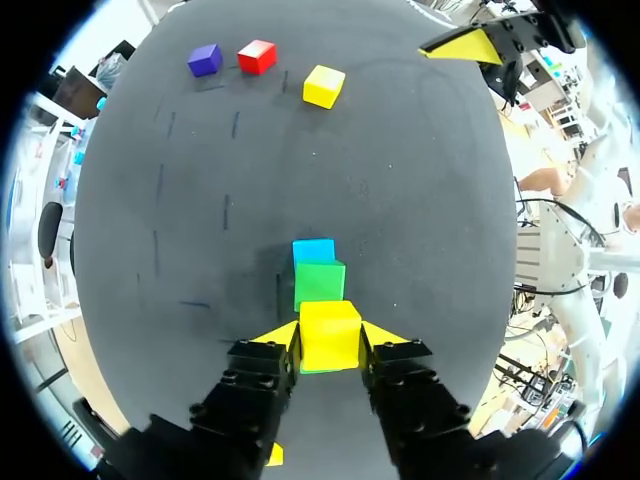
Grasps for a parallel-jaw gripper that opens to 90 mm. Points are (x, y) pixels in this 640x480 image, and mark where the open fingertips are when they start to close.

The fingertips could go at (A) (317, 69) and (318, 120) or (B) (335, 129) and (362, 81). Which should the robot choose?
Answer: A

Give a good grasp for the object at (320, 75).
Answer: [[299, 84], [347, 102]]

